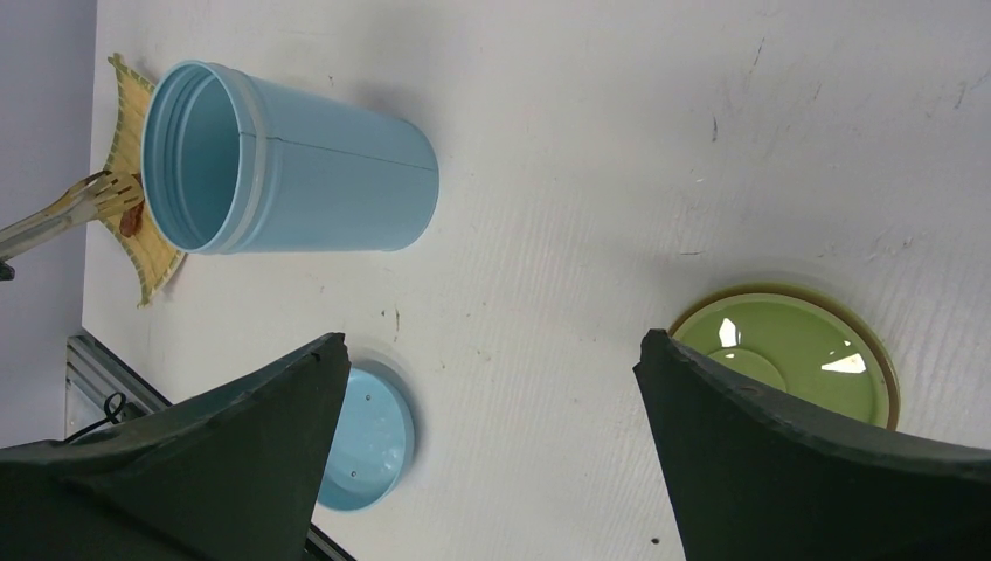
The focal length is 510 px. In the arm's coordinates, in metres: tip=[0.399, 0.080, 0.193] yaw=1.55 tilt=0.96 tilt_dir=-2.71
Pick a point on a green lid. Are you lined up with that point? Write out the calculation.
Green lid: pixel (773, 330)
Going straight down, the gripper lands at: (652, 302)
Gap right in the image ≈ 0.064 m
Gap up in the image ≈ -0.011 m
Image right, in the arm's axes = (cos(yaw), sin(yaw)) = (cos(1.55), sin(1.55)) = (0.021, 1.000)
Image up, in the arm's axes = (-sin(yaw), cos(yaw)) = (-1.000, 0.021)
Move = gap right × image right + gap up × image up = 0.064 × (0.021, 1.000) + (-0.011) × (-1.000, 0.021) = (0.012, 0.064) m
Target = tip + move = (0.399, 0.080) + (0.012, 0.064) = (0.411, 0.144) m
Length of the move = √(0.012² + 0.064²) = 0.065 m
Lined up (within 0.02 m)? 0.065 ≥ 0.02, so no
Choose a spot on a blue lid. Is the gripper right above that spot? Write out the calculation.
Blue lid: pixel (369, 458)
Going straight down, the gripper lands at: (652, 302)
Gap right in the image ≈ -0.228 m
Gap up in the image ≈ -0.138 m
Image right, in the arm's axes = (cos(yaw), sin(yaw)) = (cos(1.55), sin(1.55)) = (0.021, 1.000)
Image up, in the arm's axes = (-sin(yaw), cos(yaw)) = (-1.000, 0.021)
Move = gap right × image right + gap up × image up = -0.228 × (0.021, 1.000) + (-0.138) × (-1.000, 0.021) = (0.133, -0.231) m
Target = tip + move = (0.399, 0.080) + (0.133, -0.231) = (0.532, -0.151) m
Length of the move = √(0.133² + (-0.231)²) = 0.267 m
Lined up (within 0.02 m)? 0.267 ≥ 0.02, so no
